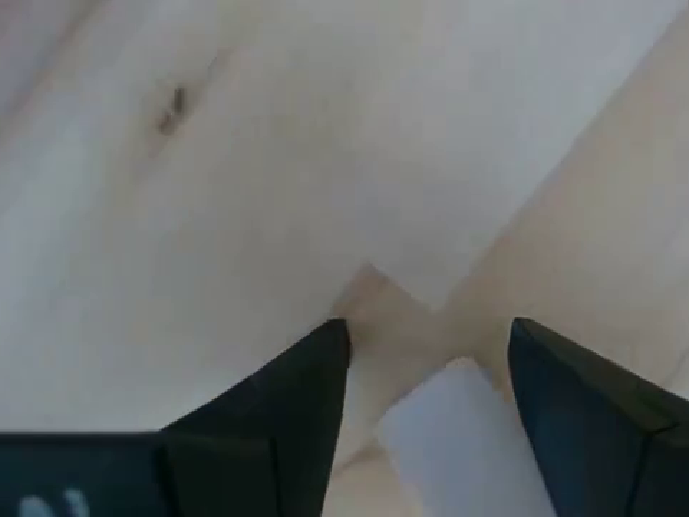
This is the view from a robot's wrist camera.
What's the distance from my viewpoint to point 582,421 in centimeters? 6.9
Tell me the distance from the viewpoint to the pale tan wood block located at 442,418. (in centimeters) 10.9
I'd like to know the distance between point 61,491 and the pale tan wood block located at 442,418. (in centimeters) 8.7
